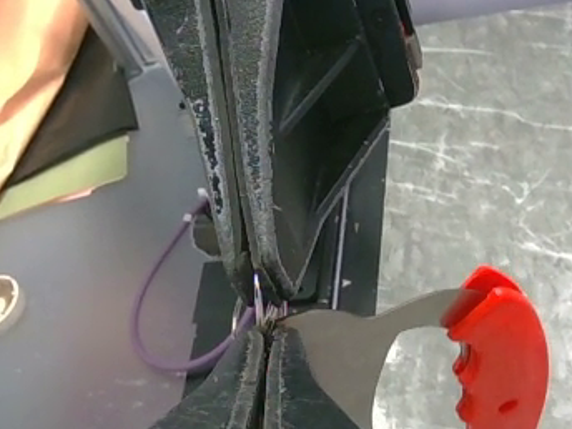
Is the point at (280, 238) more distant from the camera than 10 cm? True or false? true
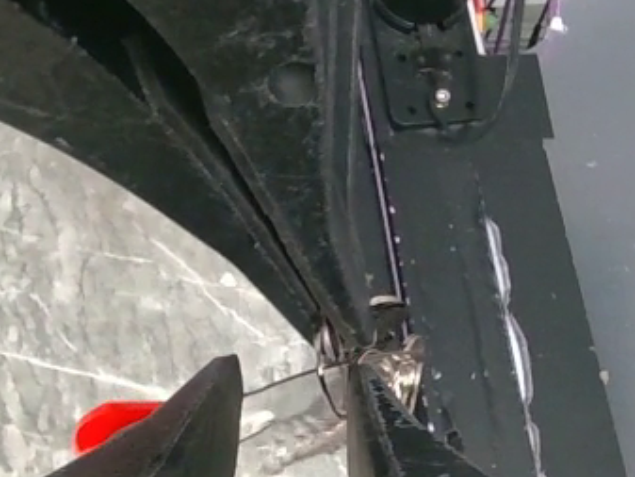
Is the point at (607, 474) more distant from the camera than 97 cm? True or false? false
